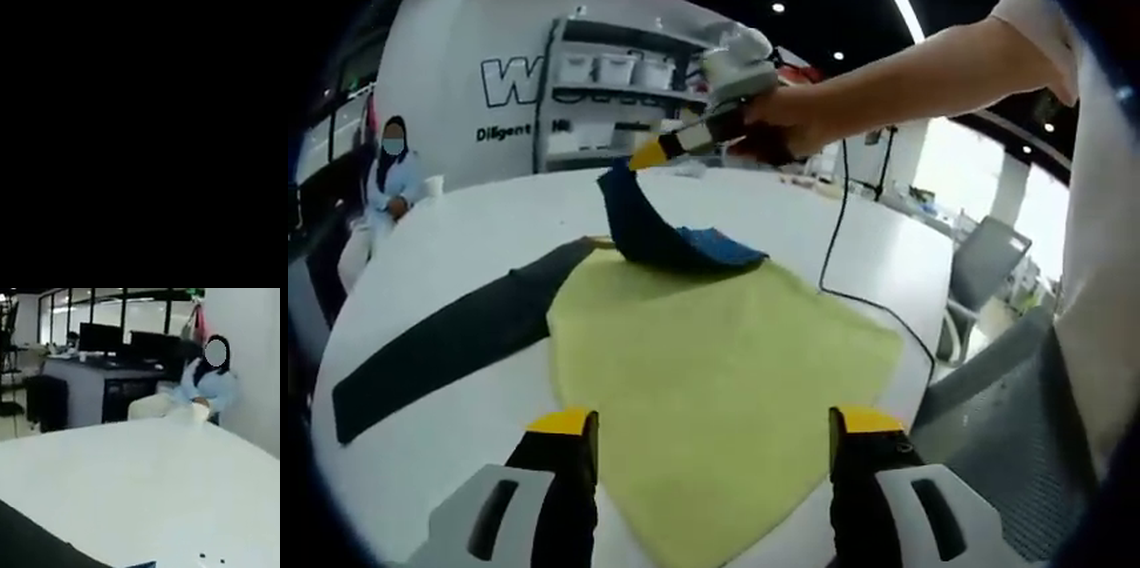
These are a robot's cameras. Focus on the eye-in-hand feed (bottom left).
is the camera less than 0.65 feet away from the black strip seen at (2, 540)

No

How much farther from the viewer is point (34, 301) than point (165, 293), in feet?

About 5.8 feet

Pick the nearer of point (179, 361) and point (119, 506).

Point (119, 506)

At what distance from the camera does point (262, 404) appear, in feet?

About 7.4 feet

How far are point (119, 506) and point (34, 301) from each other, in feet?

About 21.1 feet

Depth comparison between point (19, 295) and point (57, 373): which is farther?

Point (19, 295)

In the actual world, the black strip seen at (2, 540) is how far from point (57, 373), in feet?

About 8.2 feet

